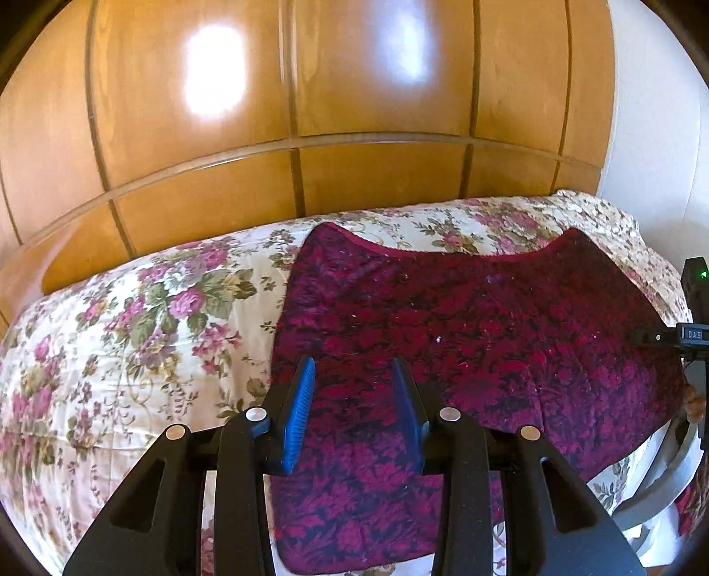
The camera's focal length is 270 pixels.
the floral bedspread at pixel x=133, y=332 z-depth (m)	0.27
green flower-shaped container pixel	no green flower-shaped container in view
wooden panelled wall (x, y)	x=355, y=111
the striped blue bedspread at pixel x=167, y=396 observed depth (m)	no striped blue bedspread in this image
